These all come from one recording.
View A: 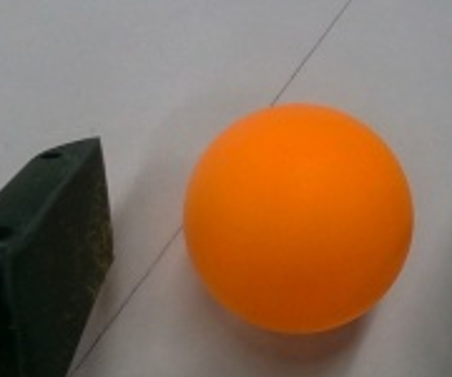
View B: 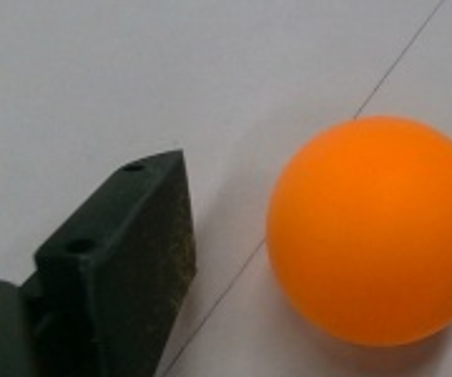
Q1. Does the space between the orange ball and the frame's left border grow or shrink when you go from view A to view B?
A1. grow

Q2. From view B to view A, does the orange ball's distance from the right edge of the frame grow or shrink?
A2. grow

